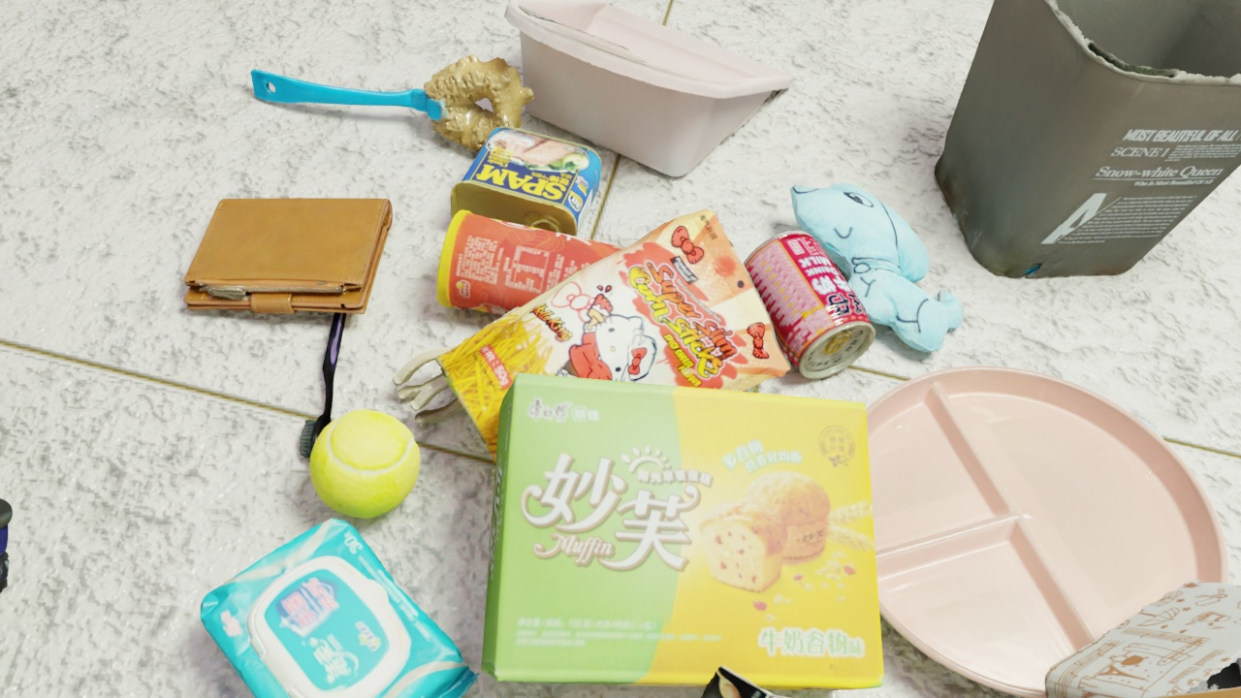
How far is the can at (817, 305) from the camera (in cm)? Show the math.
Opposite edges: (776, 237), (843, 370)
Physical span parallel to the image plane ~ 11.0 cm
Span in the image = sqrt((843 - 776)**2 + (370 - 237)**2) = 149 px
Focal length ~ 890 px
Depth = focal length * physical span / span in the image = 890 * 11.0 / 149 = 65.7 cm
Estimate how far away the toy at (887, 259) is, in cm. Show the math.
Opposite edges: (807, 186), (933, 352)
Physical span parallel to the image plane ~ 16.5 cm
Span in the image = sqrt((933 - 807)**2 + (352 - 186)**2) = 208 px
Depth = focal length * physical span / span in the image = 890 * 16.5 / 208 = 70.6 cm
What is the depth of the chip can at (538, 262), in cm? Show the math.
Opposite edges: (453, 215), (614, 253)
Physical span parallel to the image plane ~ 11.9 cm
Span in the image = sqrt((614 - 453)**2 + (253 - 215)**2) = 165 px
Depth = focal length * physical span / span in the image = 890 * 11.9 / 165 = 64.2 cm
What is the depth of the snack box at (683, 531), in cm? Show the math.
Opposite edges: (493, 531), (873, 531)
Physical span parallel to the image plane ~ 21.2 cm
Span in the image = 873 - 493 = 380 px
Depth = focal length * physical span / span in the image = 890 * 21.2 / 380 = 49.7 cm
